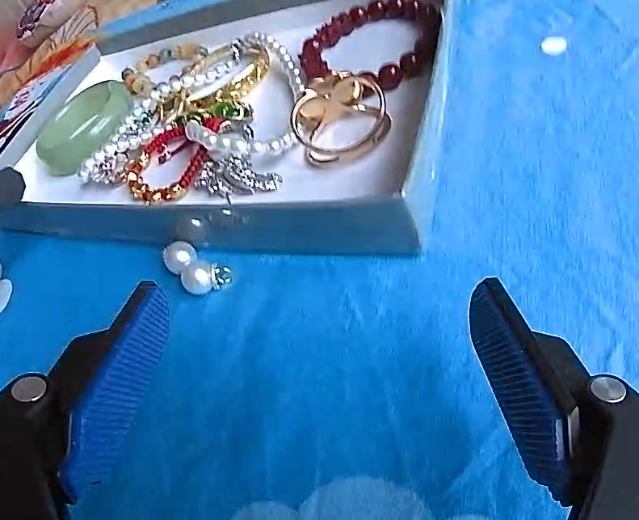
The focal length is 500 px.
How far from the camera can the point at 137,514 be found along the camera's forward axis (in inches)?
5.85

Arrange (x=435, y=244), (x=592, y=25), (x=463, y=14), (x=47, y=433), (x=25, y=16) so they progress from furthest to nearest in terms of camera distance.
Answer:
(x=25, y=16), (x=463, y=14), (x=592, y=25), (x=435, y=244), (x=47, y=433)

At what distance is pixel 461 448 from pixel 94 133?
10.35 inches

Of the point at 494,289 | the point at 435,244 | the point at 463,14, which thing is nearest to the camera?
the point at 494,289

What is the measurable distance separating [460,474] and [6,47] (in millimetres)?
1468

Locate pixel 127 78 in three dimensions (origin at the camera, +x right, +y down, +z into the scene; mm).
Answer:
(-134, -120, 308)

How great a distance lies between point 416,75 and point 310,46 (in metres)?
0.068

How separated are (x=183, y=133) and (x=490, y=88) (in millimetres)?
160

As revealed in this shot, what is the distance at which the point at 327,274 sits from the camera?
179 mm

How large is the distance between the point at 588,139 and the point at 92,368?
0.176 m

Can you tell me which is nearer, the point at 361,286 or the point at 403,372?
the point at 403,372

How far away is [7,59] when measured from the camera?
1078 mm

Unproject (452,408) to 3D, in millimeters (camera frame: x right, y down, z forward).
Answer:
(37, 44, 135)

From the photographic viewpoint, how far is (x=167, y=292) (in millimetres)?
203

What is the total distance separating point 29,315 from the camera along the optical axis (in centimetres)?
23.1

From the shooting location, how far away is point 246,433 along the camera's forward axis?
15.5cm

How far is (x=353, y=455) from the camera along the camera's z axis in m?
0.138

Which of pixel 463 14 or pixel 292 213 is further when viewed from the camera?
pixel 463 14

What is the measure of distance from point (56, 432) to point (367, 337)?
10.5 cm

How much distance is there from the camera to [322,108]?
212 mm

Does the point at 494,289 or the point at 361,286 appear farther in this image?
the point at 361,286

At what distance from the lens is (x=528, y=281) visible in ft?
0.483

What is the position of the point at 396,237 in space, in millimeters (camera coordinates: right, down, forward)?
(25, -7, 161)
